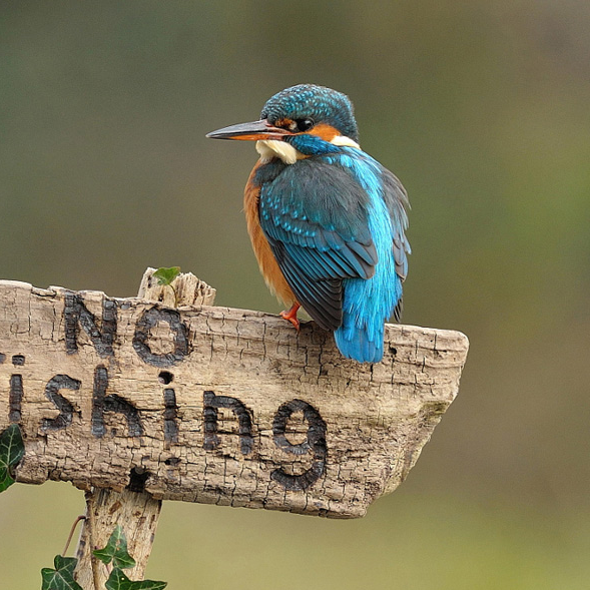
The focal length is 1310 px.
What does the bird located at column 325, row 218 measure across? Approx. 3.4 inches.
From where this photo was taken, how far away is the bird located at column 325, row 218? Approx. 26.8 inches.
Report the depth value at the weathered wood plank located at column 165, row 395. Approx. 23.4 inches.
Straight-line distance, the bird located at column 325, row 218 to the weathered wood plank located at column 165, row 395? Approx. 5.8 inches.
